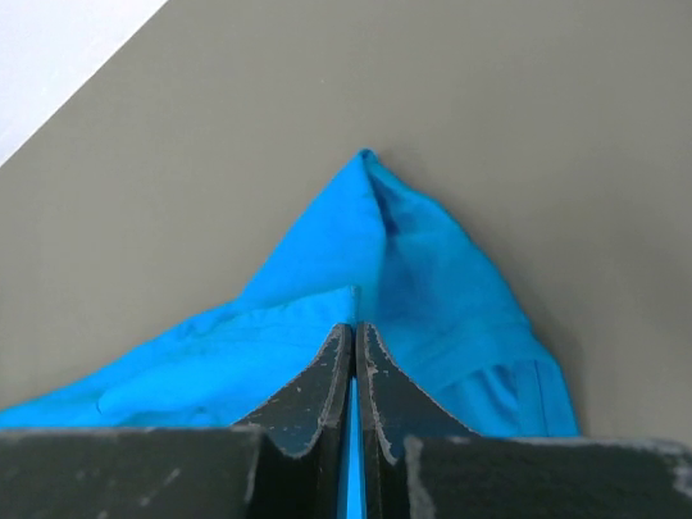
I'm trying to figure out if the spot at pixel (327, 80) or the spot at pixel (591, 336) is closer to the camera. Which?
Answer:
the spot at pixel (591, 336)
How far is the spot at pixel (479, 370) from where the picture was taken?
Answer:
approx. 8.1 inches
how far away is the spot at pixel (391, 438) from the camera in this shot
Answer:
approx. 2.7 inches
Is it the spot at pixel (256, 148) or the spot at pixel (253, 385) that's closer to the camera?
Answer:
the spot at pixel (253, 385)
Guess how far the spot at pixel (555, 400) is from the lens.
Answer:
approx. 7.5 inches
Calculate the distance from the spot at pixel (591, 336) to the spot at pixel (253, 385).
Answer:
approx. 6.4 inches
